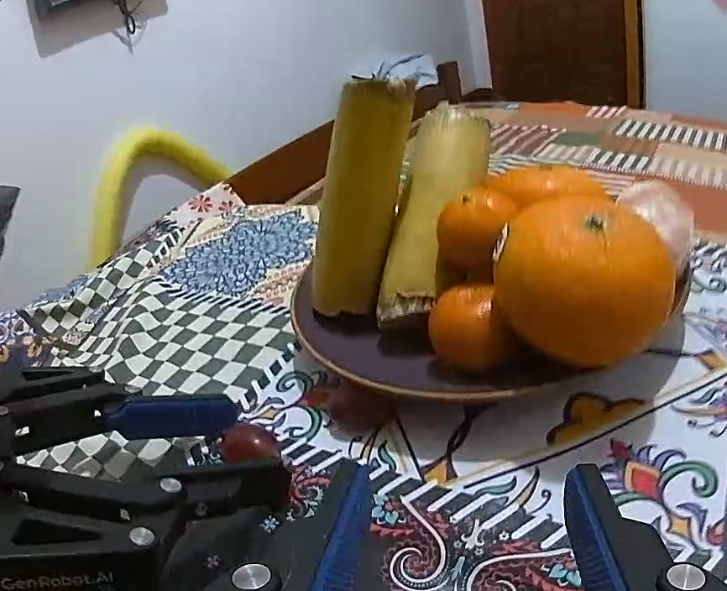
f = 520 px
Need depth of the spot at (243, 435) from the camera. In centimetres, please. Roughly 19.9 centimetres.
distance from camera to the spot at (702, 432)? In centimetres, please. Roughly 16.0 centimetres.
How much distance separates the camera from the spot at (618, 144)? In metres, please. Roughly 0.940 metres.
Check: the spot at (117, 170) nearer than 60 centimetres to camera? No.
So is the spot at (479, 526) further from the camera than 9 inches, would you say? No.
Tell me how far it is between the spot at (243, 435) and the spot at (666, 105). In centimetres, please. Roughly 214.2 centimetres.
